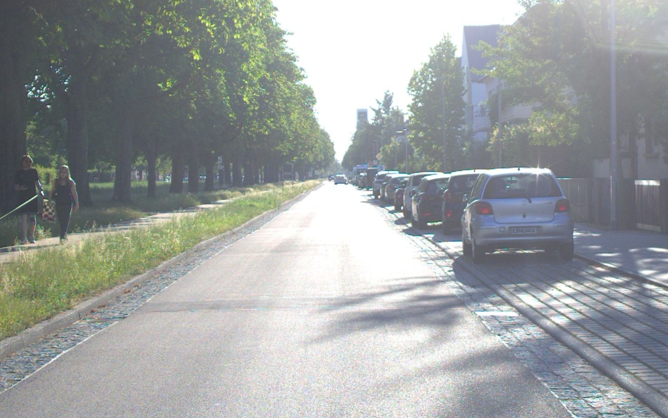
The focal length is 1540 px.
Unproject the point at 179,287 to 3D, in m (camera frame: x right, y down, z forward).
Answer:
(-2.14, 1.09, 21.41)

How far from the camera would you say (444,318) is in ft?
52.9

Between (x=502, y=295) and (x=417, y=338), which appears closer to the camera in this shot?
(x=417, y=338)

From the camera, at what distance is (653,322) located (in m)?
15.2

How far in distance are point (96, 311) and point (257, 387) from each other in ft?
23.1

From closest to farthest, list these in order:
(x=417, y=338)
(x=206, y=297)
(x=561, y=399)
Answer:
(x=561, y=399) → (x=417, y=338) → (x=206, y=297)

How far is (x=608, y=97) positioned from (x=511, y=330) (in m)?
26.1

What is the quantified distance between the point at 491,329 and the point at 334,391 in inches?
195

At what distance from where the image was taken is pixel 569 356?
12.8 meters

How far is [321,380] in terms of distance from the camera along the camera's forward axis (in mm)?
10948

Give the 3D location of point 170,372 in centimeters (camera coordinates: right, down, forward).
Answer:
(-123, 122, 1166)

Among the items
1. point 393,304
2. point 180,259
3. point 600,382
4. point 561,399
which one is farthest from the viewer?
point 180,259

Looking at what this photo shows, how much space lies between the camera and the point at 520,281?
21.4 metres

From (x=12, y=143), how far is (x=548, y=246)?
30681mm

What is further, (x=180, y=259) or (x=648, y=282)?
(x=180, y=259)

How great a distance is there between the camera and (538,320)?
52.9ft

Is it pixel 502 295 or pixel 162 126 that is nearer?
pixel 502 295

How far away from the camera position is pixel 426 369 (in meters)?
11.7

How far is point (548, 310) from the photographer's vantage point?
16.8 meters

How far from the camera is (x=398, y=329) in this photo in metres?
14.9

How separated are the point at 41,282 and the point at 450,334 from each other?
648 centimetres

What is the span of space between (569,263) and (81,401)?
620 inches

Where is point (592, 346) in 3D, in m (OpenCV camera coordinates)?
(2.23, 1.17, 13.21)
